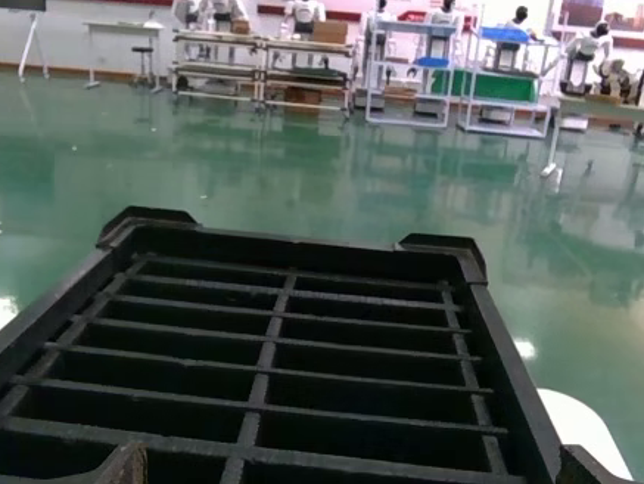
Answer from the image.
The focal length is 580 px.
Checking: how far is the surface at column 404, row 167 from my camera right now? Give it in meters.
about 4.455 meters
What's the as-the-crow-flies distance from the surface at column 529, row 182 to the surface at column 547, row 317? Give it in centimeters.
about 218.9 centimeters
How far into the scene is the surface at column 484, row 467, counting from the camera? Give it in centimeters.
about 33.0 centimeters
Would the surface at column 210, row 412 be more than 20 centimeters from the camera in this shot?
yes
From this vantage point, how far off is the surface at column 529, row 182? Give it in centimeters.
about 448.0 centimeters
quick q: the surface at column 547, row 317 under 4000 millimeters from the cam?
yes
